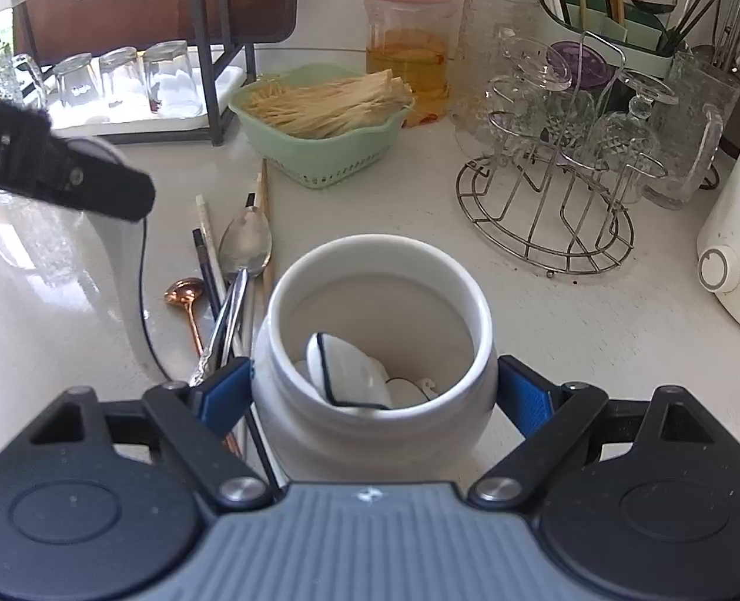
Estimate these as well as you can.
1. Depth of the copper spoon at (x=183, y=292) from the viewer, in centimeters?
28cm.
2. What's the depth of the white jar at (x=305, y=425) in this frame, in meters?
0.10m.
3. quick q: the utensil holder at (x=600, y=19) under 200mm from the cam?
No.
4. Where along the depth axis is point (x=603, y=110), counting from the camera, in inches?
12in.
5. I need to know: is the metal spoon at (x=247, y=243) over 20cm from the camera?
Yes.
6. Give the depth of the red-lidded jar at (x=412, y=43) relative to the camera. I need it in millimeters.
382mm.
